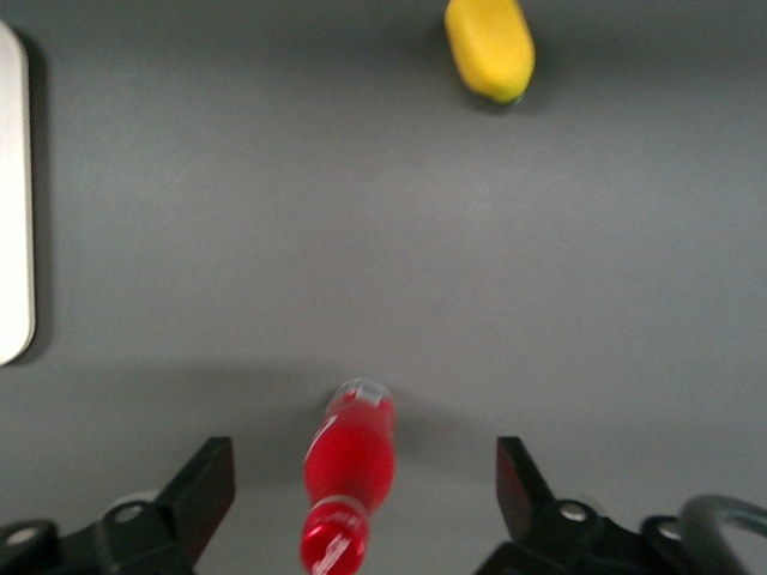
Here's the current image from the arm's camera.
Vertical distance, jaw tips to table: 0.21 m
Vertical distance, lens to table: 0.37 m
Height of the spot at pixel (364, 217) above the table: 0.00 m
